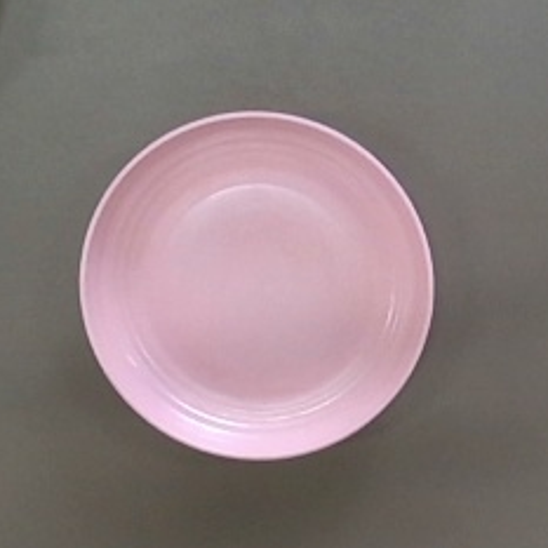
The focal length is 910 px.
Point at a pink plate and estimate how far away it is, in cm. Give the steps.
Position in the image: (255, 269)
Edges: (81, 285), (431, 285)
Apparent size = 431 - 81 = 350 px
Actual size ≈ 19.7 cm
Depth = focal length * actual size / apparent size = 910 * 19.7 / 350 = 51.2 cm
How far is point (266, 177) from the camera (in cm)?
51.6
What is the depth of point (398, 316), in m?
0.528
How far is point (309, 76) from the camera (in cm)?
50.8
